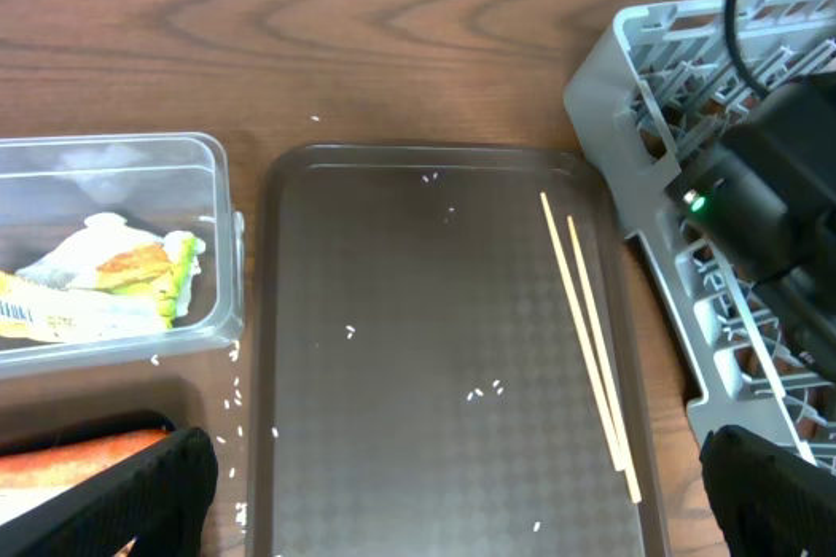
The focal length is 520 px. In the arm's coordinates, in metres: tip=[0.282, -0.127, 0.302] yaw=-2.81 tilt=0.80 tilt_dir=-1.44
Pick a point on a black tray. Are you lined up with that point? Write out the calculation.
Black tray: pixel (411, 467)
Where the gripper would land, going straight down: (376, 447)
Offset right in the image ≈ 0.026 m
Offset up in the image ≈ -0.013 m
Image right, in the arm's axes = (cos(yaw), sin(yaw)) = (cos(-2.81), sin(-2.81)) = (-0.946, -0.326)
Image up, in the arm's axes = (-sin(yaw), cos(yaw)) = (0.326, -0.946)
Move = offset right × image right + offset up × image up = 0.026 × (-0.946, -0.326) + (-0.013) × (0.326, -0.946) = (-0.029, 0.004) m
Goal = tip + move = (0.282, -0.127) + (-0.029, 0.004) = (0.253, -0.123) m
Distance to move = √((-0.029)² + 0.004²) = 0.029 m
Lined up (within 0.02 m)? 0.029 ≥ 0.02, so no
